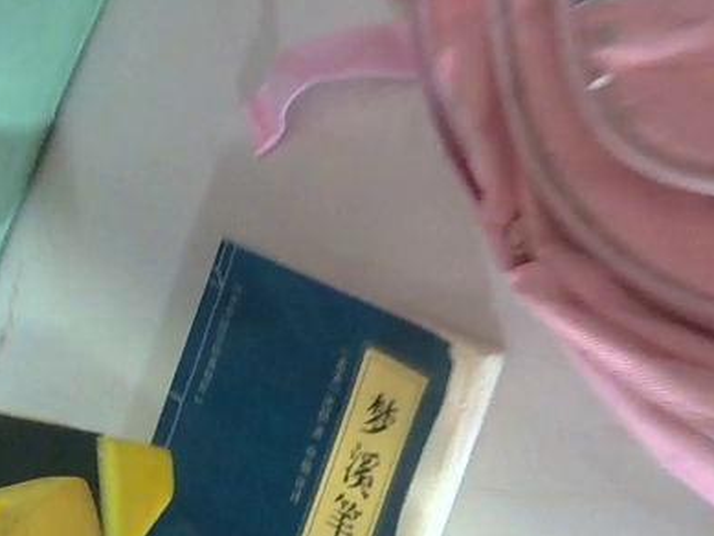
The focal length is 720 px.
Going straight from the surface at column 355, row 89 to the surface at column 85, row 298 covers 0.166 meters.
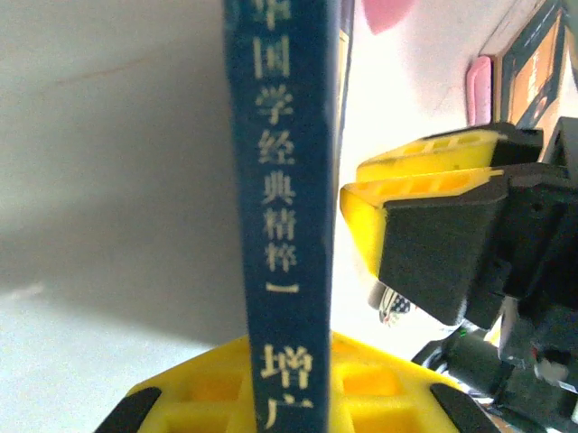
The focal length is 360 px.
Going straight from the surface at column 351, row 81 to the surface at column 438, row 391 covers 0.142 meters.
